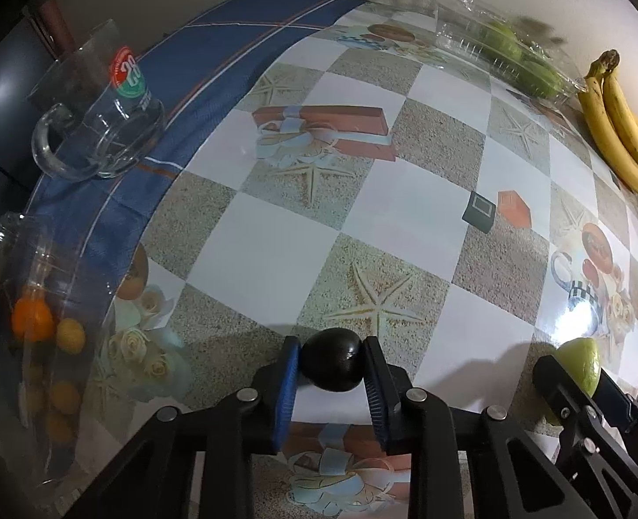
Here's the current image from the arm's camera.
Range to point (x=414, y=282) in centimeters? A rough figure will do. 13
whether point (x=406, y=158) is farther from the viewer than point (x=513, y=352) Yes
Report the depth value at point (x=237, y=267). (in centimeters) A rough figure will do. 14
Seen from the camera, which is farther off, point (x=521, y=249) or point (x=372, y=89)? point (x=372, y=89)
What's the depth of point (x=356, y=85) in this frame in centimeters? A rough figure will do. 18
